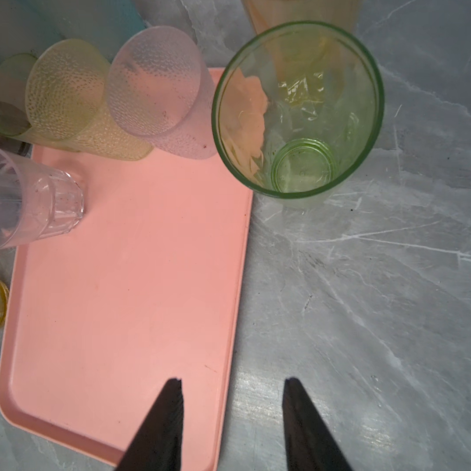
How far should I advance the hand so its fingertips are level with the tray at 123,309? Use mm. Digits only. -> 182
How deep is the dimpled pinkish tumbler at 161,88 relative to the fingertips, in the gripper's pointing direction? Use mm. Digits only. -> 165
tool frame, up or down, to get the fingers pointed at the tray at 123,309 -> down
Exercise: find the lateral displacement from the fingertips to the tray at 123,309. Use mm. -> 125 left
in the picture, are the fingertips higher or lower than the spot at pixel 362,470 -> higher
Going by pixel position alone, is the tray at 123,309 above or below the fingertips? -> above
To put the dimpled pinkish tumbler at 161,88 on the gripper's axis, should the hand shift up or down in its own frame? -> up
